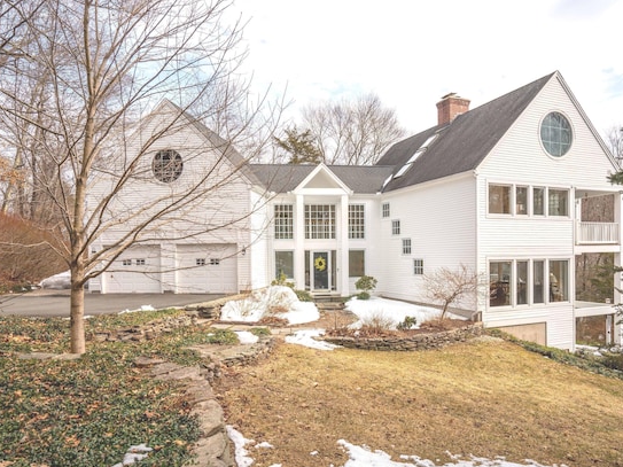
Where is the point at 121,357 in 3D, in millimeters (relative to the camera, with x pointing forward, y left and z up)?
(6181, 2813, -1839)

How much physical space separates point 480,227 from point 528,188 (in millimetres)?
2719

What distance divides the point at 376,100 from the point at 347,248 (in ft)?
63.4

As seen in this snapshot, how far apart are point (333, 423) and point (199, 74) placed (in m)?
4.65

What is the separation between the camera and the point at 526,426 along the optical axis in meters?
5.68

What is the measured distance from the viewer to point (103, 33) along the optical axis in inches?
210

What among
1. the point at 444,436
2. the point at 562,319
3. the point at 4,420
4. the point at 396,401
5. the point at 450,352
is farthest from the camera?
the point at 562,319

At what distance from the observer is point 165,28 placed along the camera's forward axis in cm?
507

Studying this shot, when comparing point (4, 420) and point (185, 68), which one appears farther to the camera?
point (185, 68)

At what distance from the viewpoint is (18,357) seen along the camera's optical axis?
603 centimetres

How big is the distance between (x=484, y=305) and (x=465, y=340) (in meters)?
1.95

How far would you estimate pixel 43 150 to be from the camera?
559 centimetres

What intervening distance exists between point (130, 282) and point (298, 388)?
12.3m

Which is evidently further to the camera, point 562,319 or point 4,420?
point 562,319

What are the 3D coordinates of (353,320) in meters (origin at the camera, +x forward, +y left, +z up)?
(12.94, -1.37, -2.80)

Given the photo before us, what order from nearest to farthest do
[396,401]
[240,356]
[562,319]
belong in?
[396,401] → [240,356] → [562,319]

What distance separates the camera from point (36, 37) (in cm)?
453

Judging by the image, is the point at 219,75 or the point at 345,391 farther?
the point at 345,391

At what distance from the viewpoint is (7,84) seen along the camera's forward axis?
619 cm

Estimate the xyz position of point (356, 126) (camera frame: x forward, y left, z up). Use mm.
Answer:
(33146, -3699, 8731)

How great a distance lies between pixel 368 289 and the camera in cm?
1785

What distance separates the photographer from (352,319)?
13.2 m

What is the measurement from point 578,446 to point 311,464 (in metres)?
3.76
